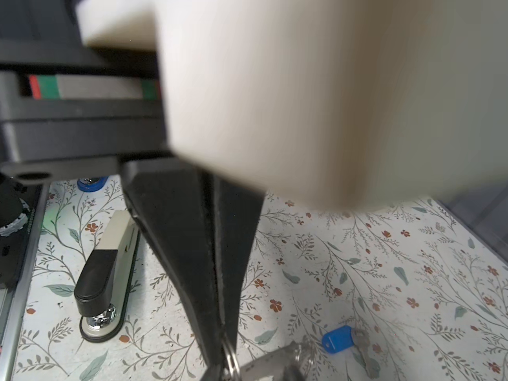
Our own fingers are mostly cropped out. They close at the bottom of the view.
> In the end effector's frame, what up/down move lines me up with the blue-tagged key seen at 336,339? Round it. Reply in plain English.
Move the gripper 17 centimeters down.
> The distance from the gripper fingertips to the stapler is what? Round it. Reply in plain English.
approx 21 centimeters
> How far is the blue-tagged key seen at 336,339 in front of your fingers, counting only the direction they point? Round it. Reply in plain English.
16 centimeters from the fingertips.
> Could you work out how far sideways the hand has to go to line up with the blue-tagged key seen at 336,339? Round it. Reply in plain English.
Around 10 centimeters to the right.
